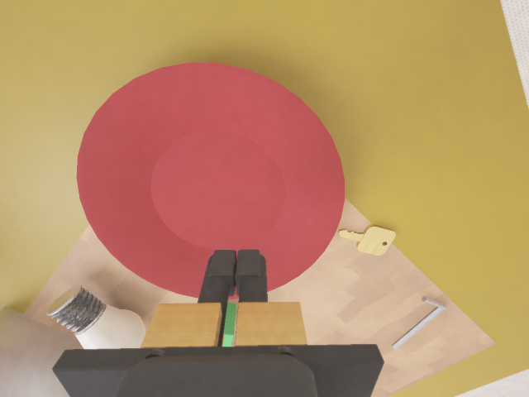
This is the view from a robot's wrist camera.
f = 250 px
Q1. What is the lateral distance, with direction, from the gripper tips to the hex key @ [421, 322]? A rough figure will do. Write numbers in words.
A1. right by seventeen centimetres

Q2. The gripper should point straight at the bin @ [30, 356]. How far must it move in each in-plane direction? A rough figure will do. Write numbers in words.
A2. left by eighteen centimetres, down by thirteen centimetres

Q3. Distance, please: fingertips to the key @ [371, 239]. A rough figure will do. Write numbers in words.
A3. twelve centimetres

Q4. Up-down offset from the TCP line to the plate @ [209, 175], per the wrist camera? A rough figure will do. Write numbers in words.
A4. up by two centimetres

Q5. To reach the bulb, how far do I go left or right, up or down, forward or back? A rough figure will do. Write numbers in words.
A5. left by eleven centimetres, down by eight centimetres, forward by three centimetres

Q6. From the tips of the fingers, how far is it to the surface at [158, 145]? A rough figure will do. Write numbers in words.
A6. eight centimetres

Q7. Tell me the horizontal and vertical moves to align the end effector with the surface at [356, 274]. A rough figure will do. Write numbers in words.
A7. right by nine centimetres, down by seven centimetres

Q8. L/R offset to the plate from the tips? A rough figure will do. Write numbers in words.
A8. left by two centimetres

